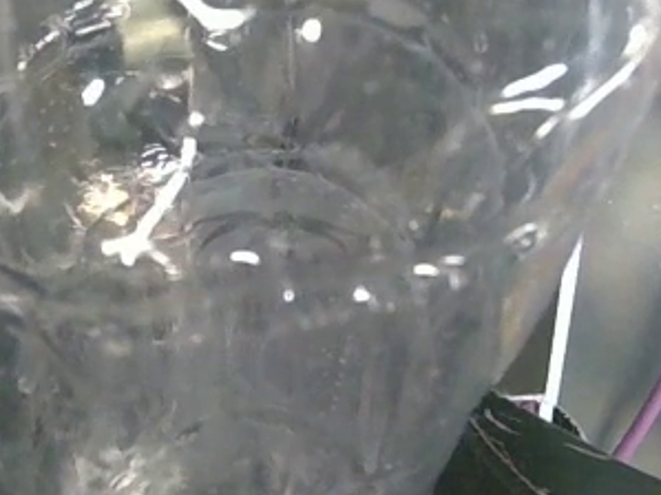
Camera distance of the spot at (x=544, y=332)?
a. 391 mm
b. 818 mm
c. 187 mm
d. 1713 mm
a
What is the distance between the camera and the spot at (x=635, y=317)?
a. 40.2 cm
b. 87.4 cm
a
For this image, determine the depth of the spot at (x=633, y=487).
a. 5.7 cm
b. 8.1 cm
b
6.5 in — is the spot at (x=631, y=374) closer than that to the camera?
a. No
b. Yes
a
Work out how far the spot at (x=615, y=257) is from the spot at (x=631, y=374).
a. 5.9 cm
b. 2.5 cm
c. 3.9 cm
a
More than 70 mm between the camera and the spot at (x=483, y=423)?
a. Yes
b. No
a
